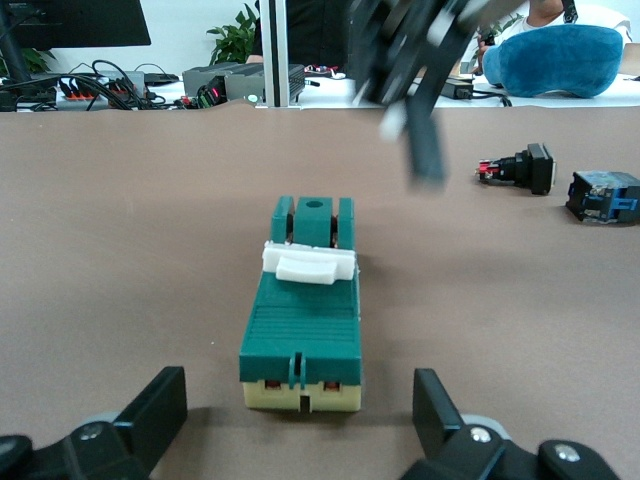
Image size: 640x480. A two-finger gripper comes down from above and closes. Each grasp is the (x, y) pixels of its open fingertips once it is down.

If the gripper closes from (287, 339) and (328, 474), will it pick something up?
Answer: No

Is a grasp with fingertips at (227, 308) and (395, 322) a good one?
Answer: Yes

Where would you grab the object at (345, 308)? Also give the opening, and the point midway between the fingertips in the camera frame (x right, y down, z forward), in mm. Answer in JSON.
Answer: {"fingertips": [[232, 334], [382, 340]], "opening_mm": 66, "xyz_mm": [-7, 41, 170]}

